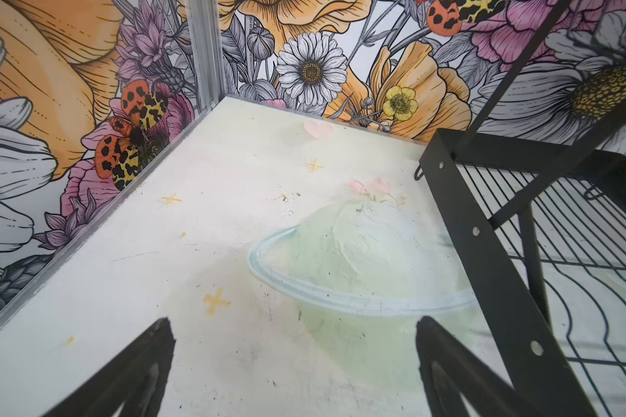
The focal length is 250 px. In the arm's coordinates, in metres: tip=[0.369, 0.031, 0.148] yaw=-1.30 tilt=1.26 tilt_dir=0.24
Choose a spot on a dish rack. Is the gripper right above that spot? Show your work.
Dish rack: pixel (558, 293)
Spot straight below the gripper: (275, 397)
Error right in the picture: about 0.278 m
Error up in the picture: about 0.077 m
Picture right, in the arm's axes = (cos(yaw), sin(yaw)) = (cos(-1.30), sin(-1.30)) = (0.267, -0.964)
Picture up, in the arm's axes = (-sin(yaw), cos(yaw)) = (0.964, 0.267)
Move = error right * picture right + error up * picture up = 0.278 * (0.267, -0.964) + 0.077 * (0.964, 0.267) = (0.148, -0.247) m
New position = tip + move = (0.369, 0.031) + (0.148, -0.247) = (0.517, -0.216) m
Length of the move = sqrt(0.148^2 + (-0.247)^2) = 0.288 m
Lined up (within 0.02 m)? 0.288 >= 0.02, so no
